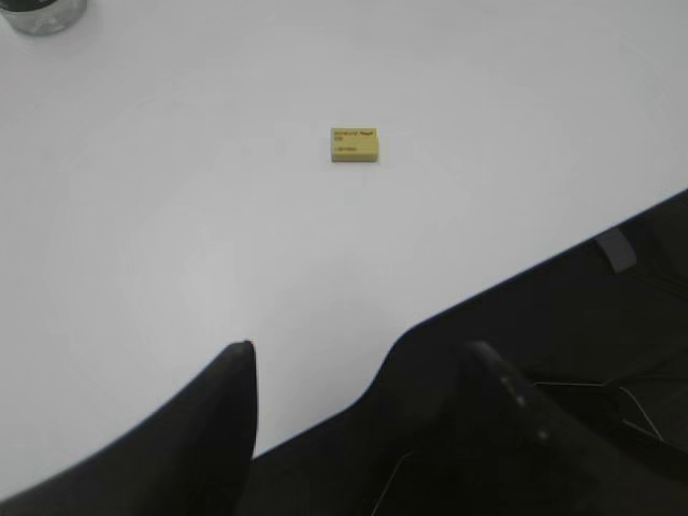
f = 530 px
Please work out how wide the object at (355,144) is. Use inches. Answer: 1.3 in
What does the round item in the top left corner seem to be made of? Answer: Clear glass or plastic
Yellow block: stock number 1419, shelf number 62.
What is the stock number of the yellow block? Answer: 1419
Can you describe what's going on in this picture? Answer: A small yellowish block with dark printing on it sits on a plain white surface, with part of a clear, round item at the top left corner. Beyond the slanted edge of the surface it is dark, with a few thin cables visible. Two blurry black gripper fingers reach in from the bottom.
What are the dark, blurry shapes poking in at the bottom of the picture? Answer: They look like the black fingers of the robot's gripper.
